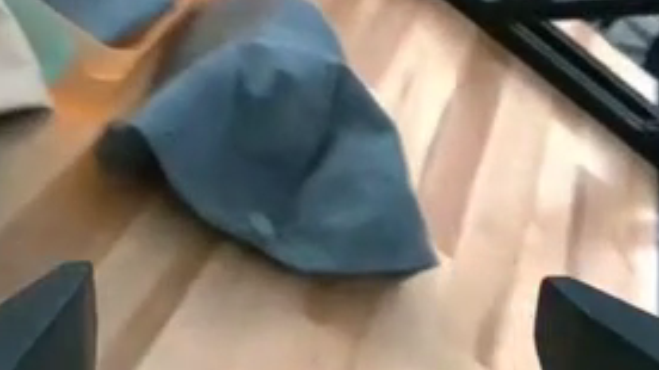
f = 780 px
Query: In three-dimensional space, how far apart are the point at x=512, y=139 and the point at x=125, y=227?
Result: 0.385 m
Query: Can you tell how far the point at x=512, y=139 is from the camera?
Result: 0.671 m
Query: Compare the depth of the point at x=588, y=115 and the point at x=125, y=227. Which is farther?
Result: The point at x=588, y=115
Query: More than 1 m between the camera and the point at x=657, y=161?
Result: No
Query: Please tell me the depth of the point at x=72, y=32 as seen from the camera.
Result: 0.355 m
Query: Estimate how far from the lens the point at x=132, y=13 is.
Result: 0.444 m
